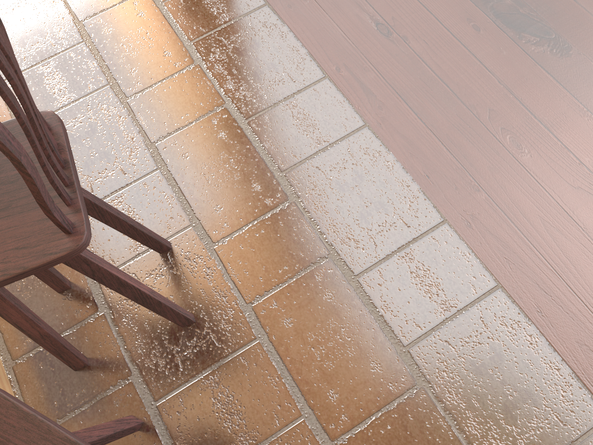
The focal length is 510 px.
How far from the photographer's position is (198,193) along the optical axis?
205 cm

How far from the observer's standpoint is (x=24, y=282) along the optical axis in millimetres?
1946

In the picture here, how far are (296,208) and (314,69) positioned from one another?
67 cm

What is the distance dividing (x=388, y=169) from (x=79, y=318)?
1.30 meters

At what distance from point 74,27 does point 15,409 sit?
2051 millimetres

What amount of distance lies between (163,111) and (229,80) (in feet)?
1.05

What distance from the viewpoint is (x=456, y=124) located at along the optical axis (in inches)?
82.6

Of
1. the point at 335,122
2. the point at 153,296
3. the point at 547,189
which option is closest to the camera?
the point at 153,296

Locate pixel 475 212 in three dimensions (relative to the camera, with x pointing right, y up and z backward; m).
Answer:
(0.68, 0.04, -1.94)

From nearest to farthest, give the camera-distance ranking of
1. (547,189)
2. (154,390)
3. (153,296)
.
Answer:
(153,296) < (154,390) < (547,189)

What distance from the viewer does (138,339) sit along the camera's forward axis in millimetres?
1831

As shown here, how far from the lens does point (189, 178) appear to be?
208 cm

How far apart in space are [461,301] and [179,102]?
1413 mm

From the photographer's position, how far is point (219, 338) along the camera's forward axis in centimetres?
182

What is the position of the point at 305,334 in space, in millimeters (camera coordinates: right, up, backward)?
(31, -391, -1802)

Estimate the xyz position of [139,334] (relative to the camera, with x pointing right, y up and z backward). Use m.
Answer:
(-0.56, -0.40, -1.84)

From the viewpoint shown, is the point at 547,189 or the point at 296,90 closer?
the point at 547,189

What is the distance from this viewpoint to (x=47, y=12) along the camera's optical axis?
2497mm

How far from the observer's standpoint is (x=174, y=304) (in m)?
1.70

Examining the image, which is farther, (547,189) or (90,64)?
(90,64)

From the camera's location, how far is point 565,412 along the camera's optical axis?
165cm

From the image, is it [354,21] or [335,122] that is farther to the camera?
[354,21]

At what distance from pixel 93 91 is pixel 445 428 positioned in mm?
1965
